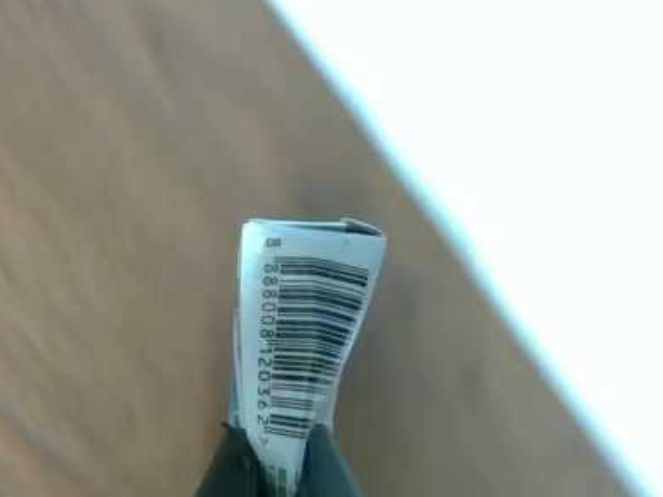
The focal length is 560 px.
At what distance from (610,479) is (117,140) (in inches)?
18.01

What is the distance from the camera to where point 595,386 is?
0.440 metres

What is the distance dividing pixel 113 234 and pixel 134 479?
0.120 m

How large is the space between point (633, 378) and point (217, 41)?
1.217 ft

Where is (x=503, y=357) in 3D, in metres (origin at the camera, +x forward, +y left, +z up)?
(0.428, -0.128, -0.083)

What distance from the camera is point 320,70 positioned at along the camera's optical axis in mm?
393

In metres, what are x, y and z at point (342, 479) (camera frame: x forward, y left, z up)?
(0.073, -0.001, -0.031)

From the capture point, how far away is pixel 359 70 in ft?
1.236

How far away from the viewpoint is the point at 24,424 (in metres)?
0.227

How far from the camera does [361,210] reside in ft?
1.251

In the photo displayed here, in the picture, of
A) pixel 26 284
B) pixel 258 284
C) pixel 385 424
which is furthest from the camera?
pixel 385 424

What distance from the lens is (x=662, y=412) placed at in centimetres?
41.9

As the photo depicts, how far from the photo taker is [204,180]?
31.6 centimetres

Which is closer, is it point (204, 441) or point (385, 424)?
point (204, 441)

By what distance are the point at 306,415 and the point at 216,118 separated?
0.278 m

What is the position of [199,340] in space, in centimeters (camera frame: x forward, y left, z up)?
(28.6, 7.0, -4.9)

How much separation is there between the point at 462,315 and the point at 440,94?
157mm

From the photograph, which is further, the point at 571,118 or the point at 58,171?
the point at 571,118

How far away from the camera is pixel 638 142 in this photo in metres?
0.314

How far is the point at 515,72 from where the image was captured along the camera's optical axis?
0.324 meters

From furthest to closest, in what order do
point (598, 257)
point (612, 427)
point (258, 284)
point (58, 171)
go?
point (612, 427), point (598, 257), point (58, 171), point (258, 284)

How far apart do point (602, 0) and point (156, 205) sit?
245 millimetres

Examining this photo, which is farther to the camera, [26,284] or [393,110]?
[393,110]
